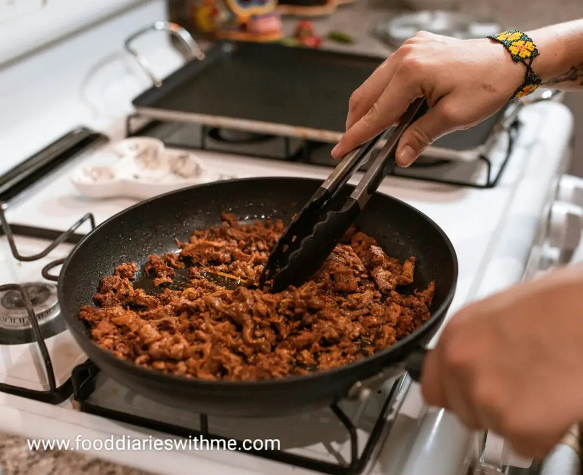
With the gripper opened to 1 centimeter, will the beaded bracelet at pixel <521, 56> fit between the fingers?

no

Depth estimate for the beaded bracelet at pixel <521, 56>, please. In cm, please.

76.8 centimeters

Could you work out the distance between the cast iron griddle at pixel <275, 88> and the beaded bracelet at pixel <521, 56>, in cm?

36.8 centimeters

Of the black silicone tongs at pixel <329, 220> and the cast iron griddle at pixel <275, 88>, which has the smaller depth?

the black silicone tongs

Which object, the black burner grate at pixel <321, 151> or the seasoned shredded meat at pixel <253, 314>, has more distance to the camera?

the black burner grate

